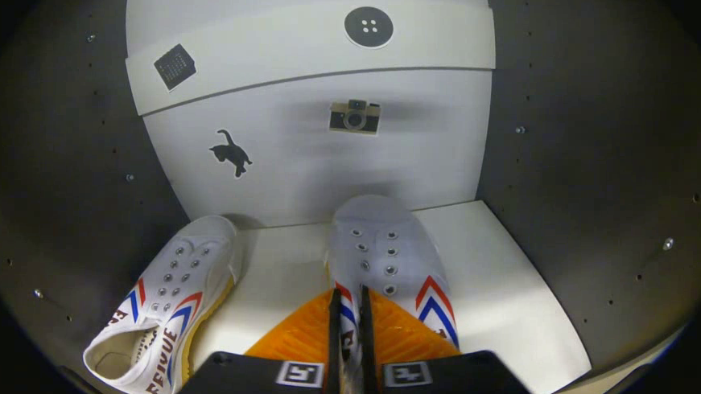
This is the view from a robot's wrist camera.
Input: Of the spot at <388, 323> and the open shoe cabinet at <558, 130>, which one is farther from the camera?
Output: The open shoe cabinet at <558, 130>
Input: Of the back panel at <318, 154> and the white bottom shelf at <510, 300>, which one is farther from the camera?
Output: The back panel
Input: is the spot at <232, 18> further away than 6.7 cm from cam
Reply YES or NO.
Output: YES
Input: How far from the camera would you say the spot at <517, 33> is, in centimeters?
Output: Approx. 13.3 cm
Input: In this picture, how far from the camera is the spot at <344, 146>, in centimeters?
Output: Approx. 22.2 cm
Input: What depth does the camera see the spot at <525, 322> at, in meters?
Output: Approx. 0.138 m
